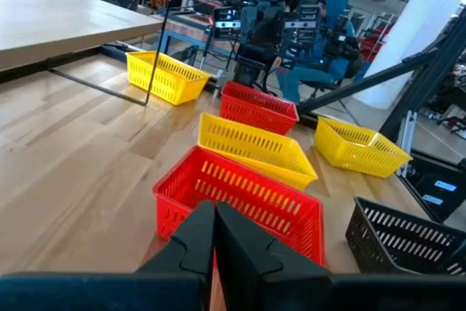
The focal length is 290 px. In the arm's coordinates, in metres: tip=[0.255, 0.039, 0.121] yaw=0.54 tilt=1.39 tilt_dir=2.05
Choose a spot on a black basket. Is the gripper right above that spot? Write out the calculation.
Black basket: at (401, 243)
Where the gripper would land: below the image
Offset right in the image ~ 0.297 m
Offset up in the image ~ 0.176 m
Image right, in the arm's axes = (cos(yaw), sin(yaw)) = (cos(0.54), sin(0.54)) = (0.858, 0.514)
Image up, in the arm's axes = (-sin(yaw), cos(yaw)) = (-0.514, 0.858)
Move = offset right * image right + offset up * image up = 0.297 * (0.858, 0.514) + 0.176 * (-0.514, 0.858) = (0.164, 0.304) m
Target = tip + move = (0.255, 0.039) + (0.164, 0.304) = (0.419, 0.343) m
Distance to move = sqrt(0.164**2 + 0.304**2) = 0.345 m
Lined up (within 0.02 m)? 0.345 >= 0.02, so no
